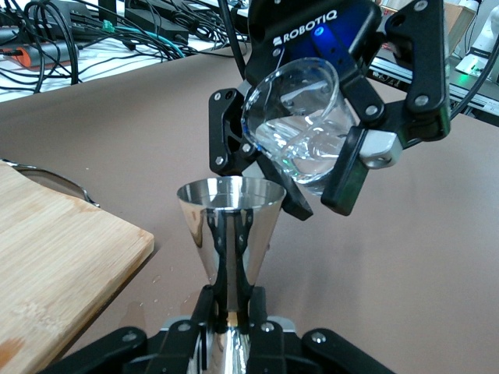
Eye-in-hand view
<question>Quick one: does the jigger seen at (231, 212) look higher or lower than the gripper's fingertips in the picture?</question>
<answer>Higher</answer>
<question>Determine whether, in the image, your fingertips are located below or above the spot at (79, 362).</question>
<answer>Above</answer>
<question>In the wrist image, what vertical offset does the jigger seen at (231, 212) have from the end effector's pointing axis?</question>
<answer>Up: 5.7 cm</answer>
